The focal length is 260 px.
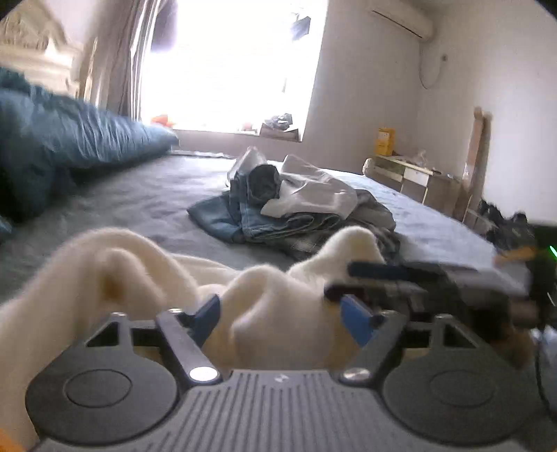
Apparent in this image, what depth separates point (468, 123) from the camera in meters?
1.623

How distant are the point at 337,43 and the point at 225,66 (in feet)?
3.724

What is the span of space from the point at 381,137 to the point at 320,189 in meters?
2.000

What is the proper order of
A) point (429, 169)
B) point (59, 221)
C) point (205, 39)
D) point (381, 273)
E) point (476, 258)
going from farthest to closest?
point (205, 39) > point (429, 169) > point (476, 258) > point (59, 221) > point (381, 273)

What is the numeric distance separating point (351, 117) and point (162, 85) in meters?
1.748

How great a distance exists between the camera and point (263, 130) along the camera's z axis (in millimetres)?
2136

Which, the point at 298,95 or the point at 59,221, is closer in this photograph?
the point at 59,221

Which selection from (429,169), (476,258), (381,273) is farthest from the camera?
(429,169)

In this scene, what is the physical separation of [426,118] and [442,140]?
33.1cm

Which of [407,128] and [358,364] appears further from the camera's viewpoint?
[407,128]

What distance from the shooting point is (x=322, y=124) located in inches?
82.24

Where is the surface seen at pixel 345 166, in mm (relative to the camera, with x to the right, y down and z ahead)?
(598, -663, 2253)

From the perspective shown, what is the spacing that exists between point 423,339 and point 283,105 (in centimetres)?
282.0

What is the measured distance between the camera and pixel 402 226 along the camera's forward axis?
0.697 meters

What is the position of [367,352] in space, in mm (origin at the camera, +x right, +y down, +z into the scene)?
(27, 35, 71)

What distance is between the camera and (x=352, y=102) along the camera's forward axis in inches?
80.08

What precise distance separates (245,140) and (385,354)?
88.03 inches

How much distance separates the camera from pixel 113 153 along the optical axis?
26.22 inches

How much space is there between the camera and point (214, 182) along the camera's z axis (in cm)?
81.2

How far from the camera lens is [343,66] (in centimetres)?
189.4

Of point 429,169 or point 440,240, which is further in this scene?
point 429,169

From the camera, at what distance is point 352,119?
82.54 inches

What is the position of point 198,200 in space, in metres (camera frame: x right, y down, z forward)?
(-0.205, -0.097, 0.633)
